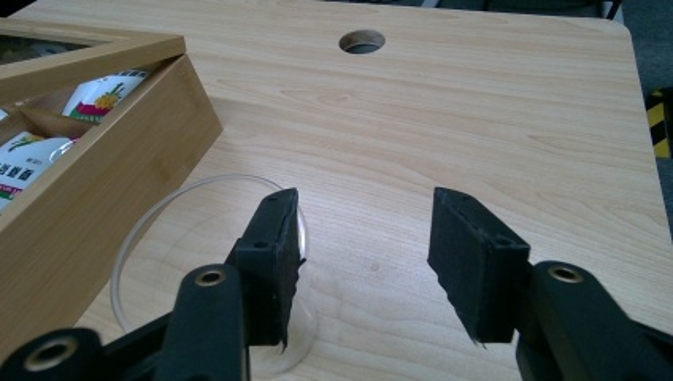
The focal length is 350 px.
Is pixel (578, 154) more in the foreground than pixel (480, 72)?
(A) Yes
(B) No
A
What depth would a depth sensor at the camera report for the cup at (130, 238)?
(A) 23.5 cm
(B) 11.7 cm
A
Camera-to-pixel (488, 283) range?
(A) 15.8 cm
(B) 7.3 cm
B
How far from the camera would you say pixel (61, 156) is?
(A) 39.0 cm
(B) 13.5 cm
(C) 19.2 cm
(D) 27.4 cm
C
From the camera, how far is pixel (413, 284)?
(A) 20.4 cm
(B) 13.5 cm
A
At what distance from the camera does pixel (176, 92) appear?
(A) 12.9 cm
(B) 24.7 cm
B
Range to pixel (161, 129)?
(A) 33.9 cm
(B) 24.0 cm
B
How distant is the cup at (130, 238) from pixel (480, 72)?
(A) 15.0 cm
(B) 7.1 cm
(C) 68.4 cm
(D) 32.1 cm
D
